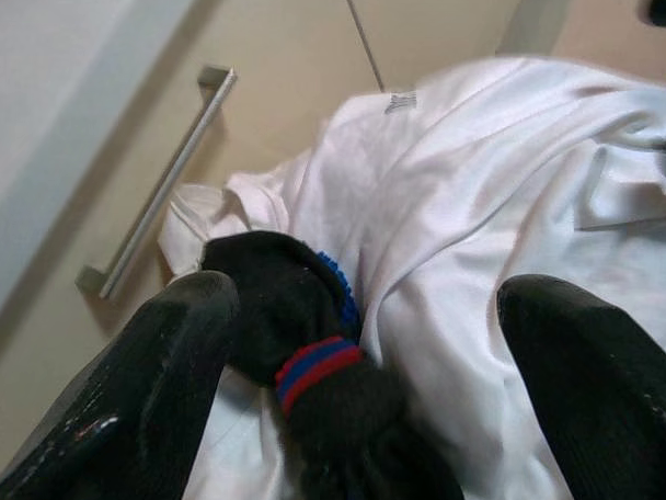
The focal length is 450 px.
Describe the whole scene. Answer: Crumpled white fabric fills much of the view, with a dark knitted item, probably a sock, lying on it. Behind it is a beige cabinet front with a metal bar handle, below a pale surface at the upper left. Two black gripper fingers reach in from the bottom corners.
Does the surface at <405, 219> or the surface at <455, 80> sit farther from the camera? Answer: the surface at <455, 80>
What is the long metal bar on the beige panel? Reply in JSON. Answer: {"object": "handle"}
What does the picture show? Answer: A gripper's two black fingers are over a white garment and a dark sock-like item with red and blue stripes, next to a beige cabinet front.
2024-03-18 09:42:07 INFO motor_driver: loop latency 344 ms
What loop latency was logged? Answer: 344 ms
Range to the black sock at pixel <308, 364>? Answer: around 17.4 cm
Can you tell how far the surface at <170, 79> is from the camera? Answer: around 32.4 cm
how far away is the surface at <414, 404> from the camera in this shot Answer: around 15.9 cm
